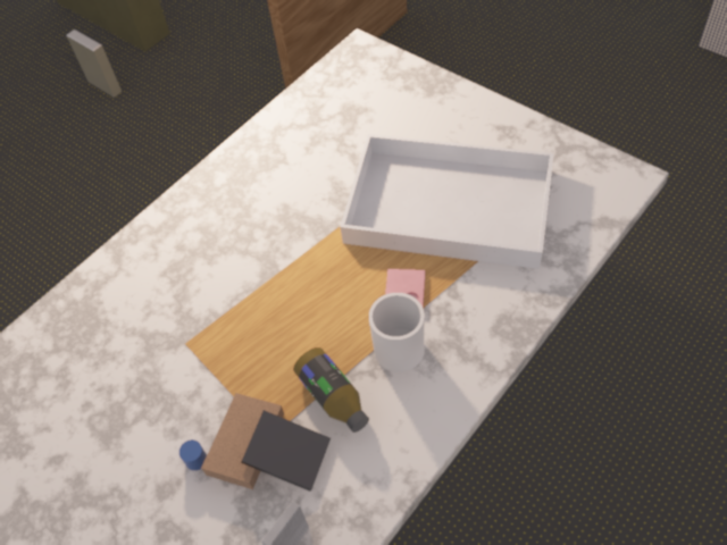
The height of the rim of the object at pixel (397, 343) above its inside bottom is 8.9 centimeters.
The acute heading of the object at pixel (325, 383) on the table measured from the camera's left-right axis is 53 degrees.
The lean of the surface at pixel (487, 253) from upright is 0 degrees.
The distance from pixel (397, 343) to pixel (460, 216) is 31.5 centimeters.
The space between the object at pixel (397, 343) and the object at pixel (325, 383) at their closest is 5.7 centimeters.
